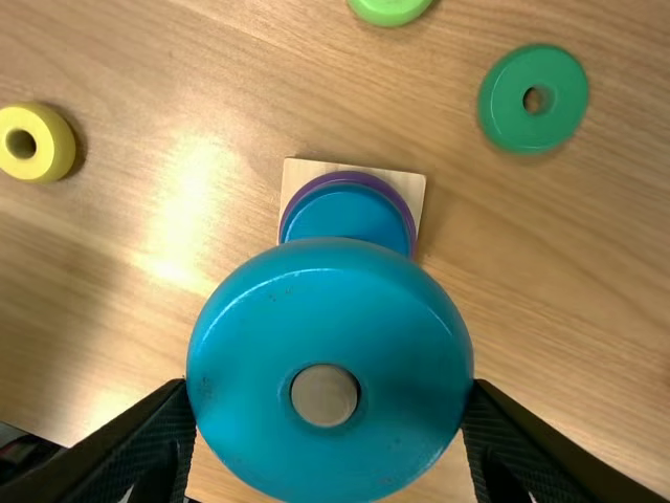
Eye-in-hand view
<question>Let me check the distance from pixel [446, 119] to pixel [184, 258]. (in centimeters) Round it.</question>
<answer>19cm.</answer>
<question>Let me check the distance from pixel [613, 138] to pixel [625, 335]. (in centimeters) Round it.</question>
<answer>13cm.</answer>
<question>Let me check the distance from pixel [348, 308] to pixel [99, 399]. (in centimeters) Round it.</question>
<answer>31cm.</answer>
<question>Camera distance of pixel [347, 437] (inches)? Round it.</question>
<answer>3in.</answer>
